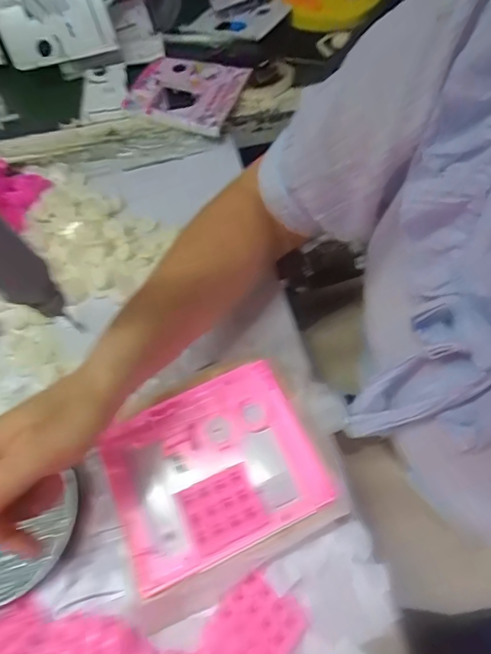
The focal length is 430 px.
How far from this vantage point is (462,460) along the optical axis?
278 millimetres

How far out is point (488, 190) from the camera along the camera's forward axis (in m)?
0.229

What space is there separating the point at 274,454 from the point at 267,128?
0.445 metres

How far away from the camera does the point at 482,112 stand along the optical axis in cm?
22.5

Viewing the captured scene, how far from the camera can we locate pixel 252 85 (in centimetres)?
58.3

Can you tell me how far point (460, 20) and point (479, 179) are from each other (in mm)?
77

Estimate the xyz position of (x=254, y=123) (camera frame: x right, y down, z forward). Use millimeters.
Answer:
(12, -277, 588)

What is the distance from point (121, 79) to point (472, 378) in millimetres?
628

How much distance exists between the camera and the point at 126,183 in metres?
0.547

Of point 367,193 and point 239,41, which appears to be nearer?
point 367,193

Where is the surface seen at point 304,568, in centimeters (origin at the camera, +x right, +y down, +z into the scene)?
(4.9, 20.0, 35.7)

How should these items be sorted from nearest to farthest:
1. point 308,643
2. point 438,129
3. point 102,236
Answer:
point 438,129 → point 308,643 → point 102,236

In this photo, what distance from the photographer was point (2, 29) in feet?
2.005

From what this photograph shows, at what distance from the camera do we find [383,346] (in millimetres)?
332

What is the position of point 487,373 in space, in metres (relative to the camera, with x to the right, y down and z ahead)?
(0.138, 0.026, 0.245)

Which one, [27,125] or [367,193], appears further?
[27,125]

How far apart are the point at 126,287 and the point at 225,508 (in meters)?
0.262

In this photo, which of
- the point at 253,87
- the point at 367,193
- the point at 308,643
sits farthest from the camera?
the point at 253,87

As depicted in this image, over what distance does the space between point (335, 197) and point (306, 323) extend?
443 mm

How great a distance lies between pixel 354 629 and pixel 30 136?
657mm

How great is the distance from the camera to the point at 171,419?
38.0 cm

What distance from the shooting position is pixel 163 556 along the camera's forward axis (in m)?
0.335

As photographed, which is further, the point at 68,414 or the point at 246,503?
the point at 246,503
